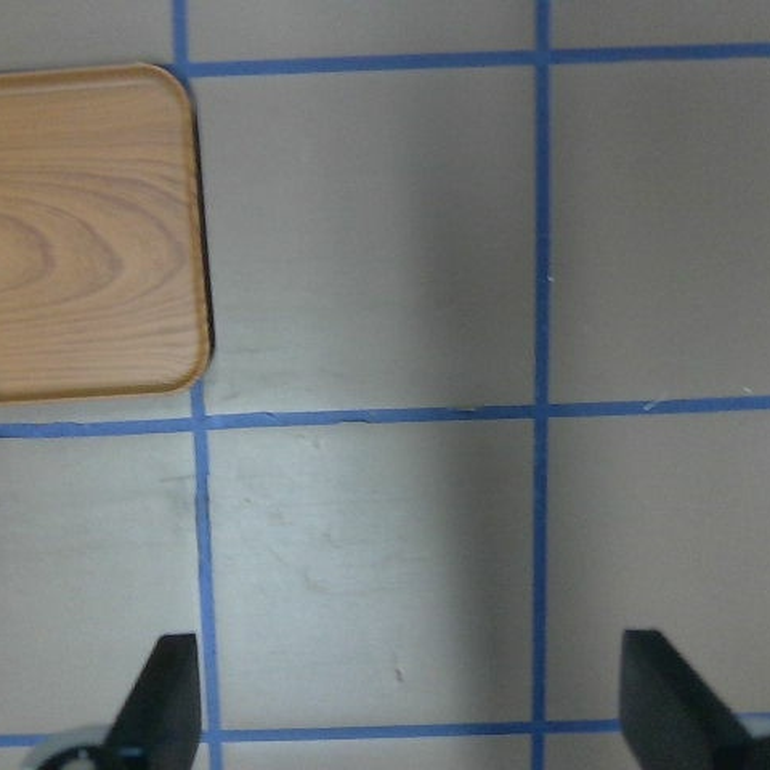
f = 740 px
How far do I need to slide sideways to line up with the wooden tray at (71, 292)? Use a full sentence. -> In the left-right direction, the wooden tray at (71, 292) is displaced from the claw by 20.4 centimetres to the left.
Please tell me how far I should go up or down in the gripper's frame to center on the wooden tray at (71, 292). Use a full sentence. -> In the end effector frame, the vertical misalignment between the approach axis and the wooden tray at (71, 292) is 8.5 centimetres up.
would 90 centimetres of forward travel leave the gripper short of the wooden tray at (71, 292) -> no
